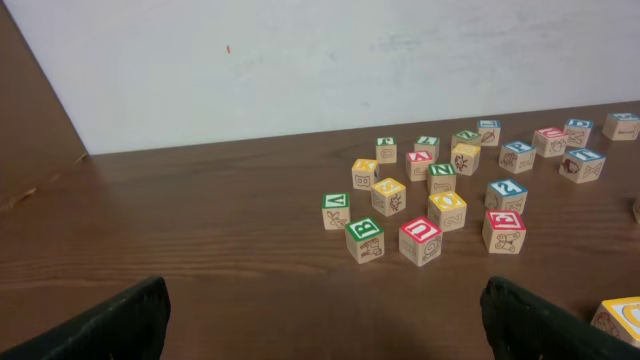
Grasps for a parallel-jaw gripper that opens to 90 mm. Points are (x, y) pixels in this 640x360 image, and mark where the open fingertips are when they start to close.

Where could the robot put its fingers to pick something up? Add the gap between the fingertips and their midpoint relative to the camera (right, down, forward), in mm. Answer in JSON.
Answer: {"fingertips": [[498, 155], [533, 171]], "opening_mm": 54, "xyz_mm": [258, -23, 432]}

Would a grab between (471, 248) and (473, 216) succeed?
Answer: No

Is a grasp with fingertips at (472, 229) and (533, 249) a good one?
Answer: Yes

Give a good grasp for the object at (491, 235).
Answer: [[473, 238], [529, 239]]

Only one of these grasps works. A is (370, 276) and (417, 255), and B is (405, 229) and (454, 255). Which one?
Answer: B

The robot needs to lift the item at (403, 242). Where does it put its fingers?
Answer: [[389, 231], [445, 273]]

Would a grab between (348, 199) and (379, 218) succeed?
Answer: No

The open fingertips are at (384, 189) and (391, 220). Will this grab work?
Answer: Yes

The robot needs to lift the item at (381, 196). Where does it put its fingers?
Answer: [[369, 193], [403, 217]]

